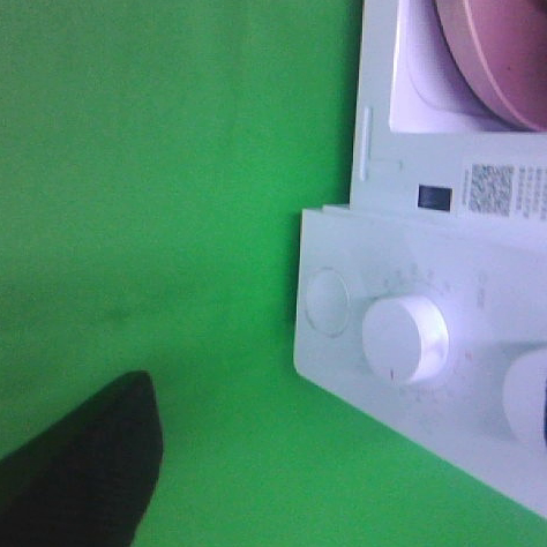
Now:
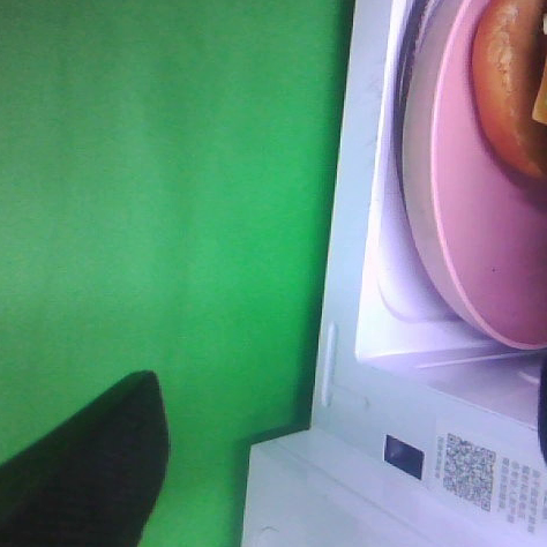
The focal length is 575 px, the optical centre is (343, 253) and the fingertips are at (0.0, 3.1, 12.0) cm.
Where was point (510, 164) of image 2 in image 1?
out of view
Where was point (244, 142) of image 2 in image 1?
out of view
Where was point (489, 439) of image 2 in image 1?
[509, 156]
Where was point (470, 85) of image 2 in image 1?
out of view
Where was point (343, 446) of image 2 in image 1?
[381, 204]
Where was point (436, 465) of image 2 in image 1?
[463, 194]
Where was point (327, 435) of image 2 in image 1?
[365, 202]
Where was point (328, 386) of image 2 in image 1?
[365, 163]
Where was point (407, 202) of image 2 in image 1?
out of view
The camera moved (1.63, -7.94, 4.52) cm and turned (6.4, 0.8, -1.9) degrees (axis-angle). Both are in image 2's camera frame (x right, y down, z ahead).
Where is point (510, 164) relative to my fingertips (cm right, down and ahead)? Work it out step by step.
Same point in image 1: out of view, so can't triangulate
Depth by eye ~ 30.0 cm
Right of the camera = (x - centre x) * depth / focal length = (510 - 343) * 30.0 / 575 = 8.7 cm
Down from the camera = (y - centre y) * depth / focal length = (164 - 253) * 30.0 / 575 = -4.6 cm
Offset = (right, down, depth) - fingertips = (8.7, -4.6, 30.0) - (0.0, 3.1, 12.0) = (8.7, -7.7, 18.0) cm
If I closed now, would that point be between the fingertips? no
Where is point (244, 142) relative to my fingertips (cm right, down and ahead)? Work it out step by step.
Same point in image 1: out of view, so can't triangulate
Depth by eye ~ 26.8 cm
Right of the camera = (x - centre x) * depth / focal length = (244 - 343) * 26.8 / 575 = -4.6 cm
Down from the camera = (y - centre y) * depth / focal length = (142 - 253) * 26.8 / 575 = -5.2 cm
Offset = (right, down, depth) - fingertips = (-4.6, -5.2, 26.8) - (0.0, 3.1, 12.0) = (-4.6, -8.3, 14.8) cm
If I closed now, would that point be between the fingertips? no
